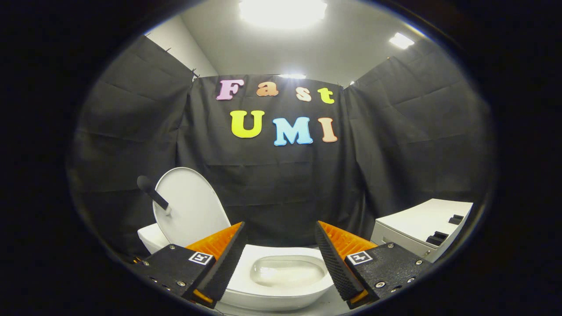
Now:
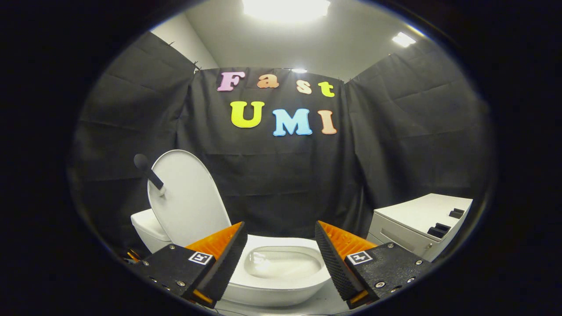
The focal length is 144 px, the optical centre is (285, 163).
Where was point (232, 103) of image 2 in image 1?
[232, 113]
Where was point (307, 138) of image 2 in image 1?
[308, 147]
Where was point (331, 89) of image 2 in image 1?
[330, 96]
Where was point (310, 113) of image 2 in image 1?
[310, 121]
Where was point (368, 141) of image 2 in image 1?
[369, 147]
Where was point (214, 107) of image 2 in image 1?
[214, 117]
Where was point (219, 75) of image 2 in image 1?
[218, 83]
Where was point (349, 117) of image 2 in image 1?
[350, 124]
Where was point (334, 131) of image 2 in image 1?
[335, 138]
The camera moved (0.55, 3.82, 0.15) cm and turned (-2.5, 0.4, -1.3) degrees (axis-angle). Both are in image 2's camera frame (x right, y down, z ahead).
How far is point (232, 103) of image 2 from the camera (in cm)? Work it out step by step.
Same point in image 1: (232, 113)
Lens distortion: too large to triangulate
Depth by eye ≈ 115.4 cm
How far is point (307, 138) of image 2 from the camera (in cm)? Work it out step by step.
Same point in image 1: (308, 147)
Lens distortion: small
Without the rotation = (308, 147) rotated by (2.5, -0.4, 1.3) degrees = (308, 141)
Shift in y = 141 − 138 = 3 px, too small to triangulate
Depth by eye ≈ 123.4 cm
